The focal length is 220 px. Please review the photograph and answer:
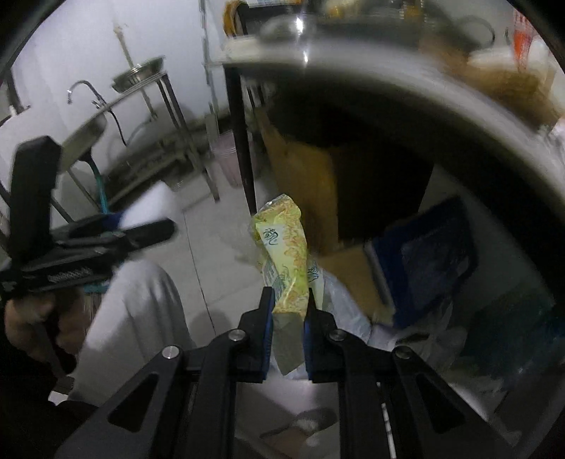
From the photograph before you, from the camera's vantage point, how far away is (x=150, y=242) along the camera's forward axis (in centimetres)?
14.1

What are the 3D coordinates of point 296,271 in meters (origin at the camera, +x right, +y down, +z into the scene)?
(0.005, 0.020, 0.120)

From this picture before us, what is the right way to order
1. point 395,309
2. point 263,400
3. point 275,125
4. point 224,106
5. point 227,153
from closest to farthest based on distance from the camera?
point 395,309 < point 275,125 < point 263,400 < point 227,153 < point 224,106

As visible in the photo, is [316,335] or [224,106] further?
[224,106]

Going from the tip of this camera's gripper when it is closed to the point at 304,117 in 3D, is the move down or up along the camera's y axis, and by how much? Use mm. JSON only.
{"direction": "up", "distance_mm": 280}

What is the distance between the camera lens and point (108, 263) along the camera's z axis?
0.337 ft

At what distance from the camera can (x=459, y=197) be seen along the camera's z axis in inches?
14.18

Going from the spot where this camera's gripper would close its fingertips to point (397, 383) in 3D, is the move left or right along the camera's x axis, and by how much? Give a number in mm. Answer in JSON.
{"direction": "right", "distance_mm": 37}

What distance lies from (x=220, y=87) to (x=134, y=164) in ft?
2.737

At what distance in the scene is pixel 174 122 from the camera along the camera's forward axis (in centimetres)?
103.9

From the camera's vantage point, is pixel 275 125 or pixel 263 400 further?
pixel 263 400

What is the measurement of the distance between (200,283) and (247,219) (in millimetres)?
372

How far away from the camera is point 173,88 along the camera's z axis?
3.389 ft

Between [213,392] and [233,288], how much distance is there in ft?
2.628

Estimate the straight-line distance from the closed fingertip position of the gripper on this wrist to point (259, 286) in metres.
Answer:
0.699

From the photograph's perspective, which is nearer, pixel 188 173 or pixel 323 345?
pixel 323 345

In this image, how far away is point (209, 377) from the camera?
0.055m

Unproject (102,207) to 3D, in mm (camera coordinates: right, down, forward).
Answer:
(-881, -138, 755)

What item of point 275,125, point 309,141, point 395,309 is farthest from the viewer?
point 275,125

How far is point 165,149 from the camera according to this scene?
130.8 centimetres

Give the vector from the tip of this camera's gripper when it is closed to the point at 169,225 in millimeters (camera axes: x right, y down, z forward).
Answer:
(-96, -45, 28)

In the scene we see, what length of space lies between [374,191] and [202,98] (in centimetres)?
129.6

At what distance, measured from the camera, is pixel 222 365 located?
6.2cm

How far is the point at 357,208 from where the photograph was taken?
596mm

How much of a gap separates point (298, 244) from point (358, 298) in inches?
13.58

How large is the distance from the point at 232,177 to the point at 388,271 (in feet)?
3.229

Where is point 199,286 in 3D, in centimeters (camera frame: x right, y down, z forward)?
(-36.2, 21.1, 83.7)
